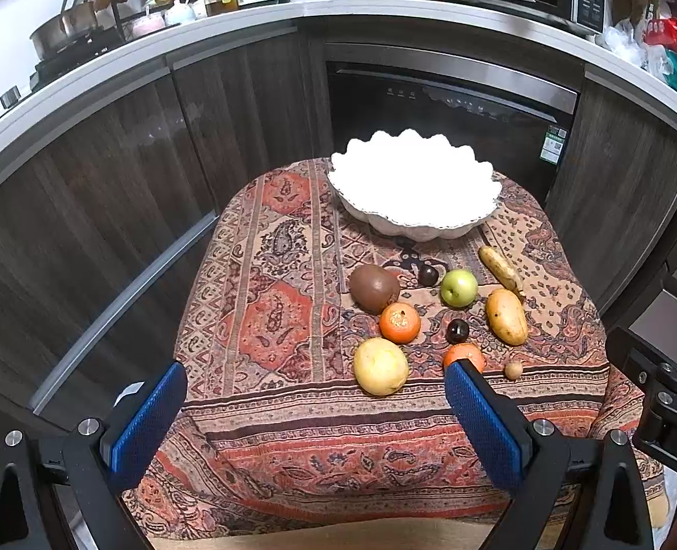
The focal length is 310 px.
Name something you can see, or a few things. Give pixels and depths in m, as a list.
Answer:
- white scalloped bowl [414,191]: 0.540 m
- yellow lemon [381,366]: 0.293 m
- patterned cloth [268,333]: 0.375 m

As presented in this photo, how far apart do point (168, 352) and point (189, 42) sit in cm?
65.3

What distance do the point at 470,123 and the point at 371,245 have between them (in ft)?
1.328

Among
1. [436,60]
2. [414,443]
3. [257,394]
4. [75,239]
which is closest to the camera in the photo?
[414,443]

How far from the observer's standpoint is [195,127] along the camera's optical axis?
48.9 cm

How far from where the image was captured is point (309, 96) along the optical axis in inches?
28.76

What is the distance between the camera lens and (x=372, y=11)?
481mm

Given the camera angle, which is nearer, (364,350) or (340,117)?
(364,350)

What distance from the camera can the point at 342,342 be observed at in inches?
14.33

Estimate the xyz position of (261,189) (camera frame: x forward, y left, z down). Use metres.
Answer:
(0.578, 0.147, -0.166)

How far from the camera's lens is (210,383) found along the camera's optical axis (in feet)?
1.078

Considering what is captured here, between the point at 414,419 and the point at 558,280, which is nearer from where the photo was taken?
the point at 414,419

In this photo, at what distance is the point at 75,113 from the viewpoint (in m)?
0.278

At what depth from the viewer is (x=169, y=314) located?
0.608m

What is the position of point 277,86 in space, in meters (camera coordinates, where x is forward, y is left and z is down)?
(0.623, 0.133, -0.435)

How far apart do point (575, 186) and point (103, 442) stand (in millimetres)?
805

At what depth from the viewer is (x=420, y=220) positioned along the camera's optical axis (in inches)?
19.11
